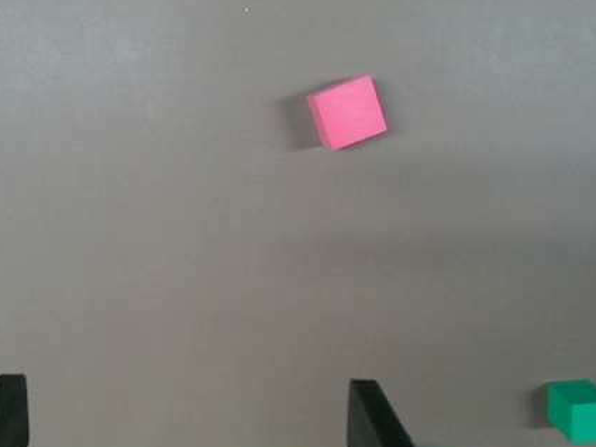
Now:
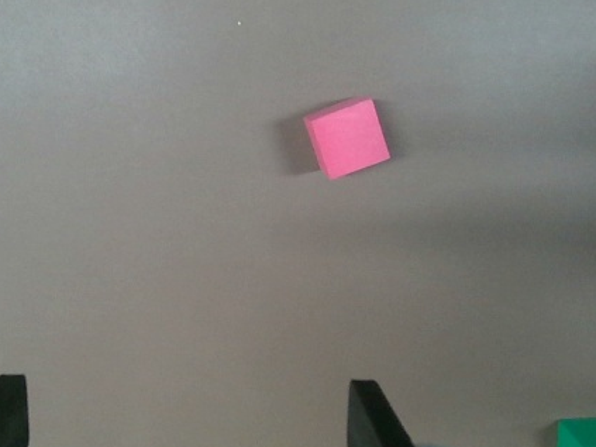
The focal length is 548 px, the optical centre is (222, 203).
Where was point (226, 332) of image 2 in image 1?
[234, 300]
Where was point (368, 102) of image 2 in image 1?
[367, 78]
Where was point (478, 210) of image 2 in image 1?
[469, 183]
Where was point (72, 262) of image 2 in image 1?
[89, 235]
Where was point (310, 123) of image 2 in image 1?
[313, 100]
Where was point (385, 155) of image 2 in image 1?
[382, 128]
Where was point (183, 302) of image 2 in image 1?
[194, 272]
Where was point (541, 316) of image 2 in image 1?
[530, 283]
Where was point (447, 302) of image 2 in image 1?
[441, 270]
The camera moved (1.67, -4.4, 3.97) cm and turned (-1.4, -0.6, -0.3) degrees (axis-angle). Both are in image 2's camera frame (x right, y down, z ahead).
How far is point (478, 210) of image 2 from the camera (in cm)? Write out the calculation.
Match in image 1: (469, 183)
Lens distortion: small
Corrected for the turn = (469, 183) rotated by (1.4, 0.6, 0.3) degrees = (476, 171)
Shift in y = 171 - 210 = -39 px
Pixels from centre = 171 - 203 = -32 px
Depth = (focal length * move down - pixels from centre * move ahead) / shift = (548 * (-4.4) - (-32) * 3.97) / (-39) = (-2411.2 - (-127.04)) / (-39) = -2284.16 / (-39) = 58.6 cm
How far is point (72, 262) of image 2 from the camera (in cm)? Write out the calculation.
Match in image 1: (89, 235)
Lens distortion: small
Corrected for the turn = (89, 235) rotated by (1.4, 0.6, 0.3) degrees = (95, 221)
Shift in y = 221 - 262 = -41 px
Pixels from centre = 221 - 203 = 18 px
Depth = (focal length * move down - pixels from centre * move ahead) / shift = (548 * (-4.4) - 18 * 3.97) / (-41) = (-2411.2 - 71.46) / (-41) = -2482.66 / (-41) = 60.6 cm
